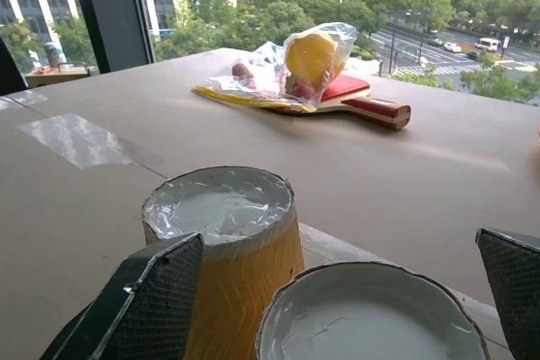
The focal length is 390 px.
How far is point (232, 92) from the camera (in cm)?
53.5
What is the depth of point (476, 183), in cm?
33.0
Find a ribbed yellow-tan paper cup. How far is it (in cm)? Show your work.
Location: (369, 346)
Endpoints: (255, 347), (485, 347)
Span in pixels = 485 − 255 = 230 px
True span ≈ 5.3 cm
Depth = focal length × true span ÷ span in pixels = 390 × 5.3 ÷ 230 = 9.0 cm
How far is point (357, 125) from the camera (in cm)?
45.9
